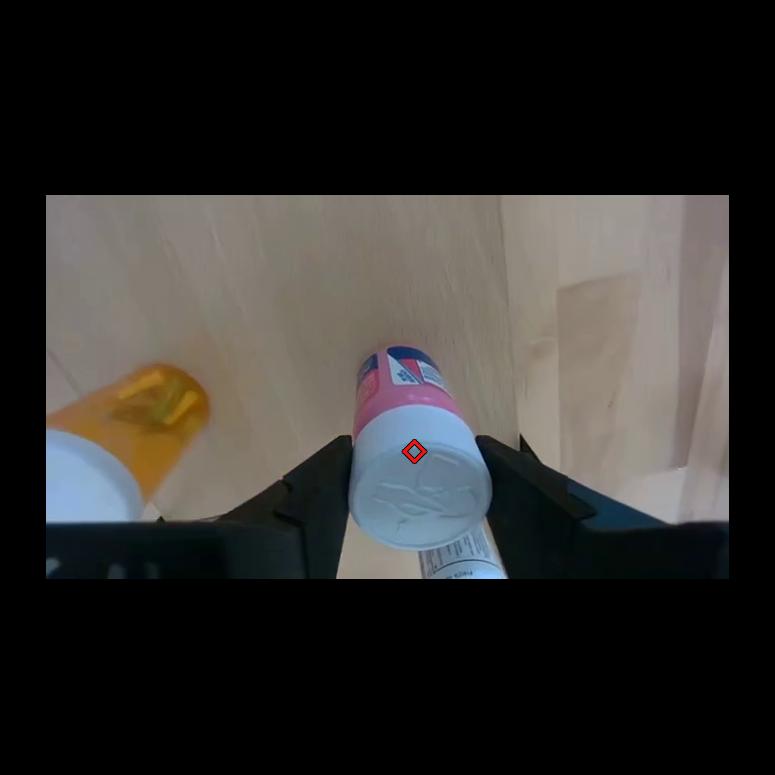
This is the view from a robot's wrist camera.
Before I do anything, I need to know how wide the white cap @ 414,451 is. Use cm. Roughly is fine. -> 3
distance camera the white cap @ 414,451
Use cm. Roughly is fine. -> 8
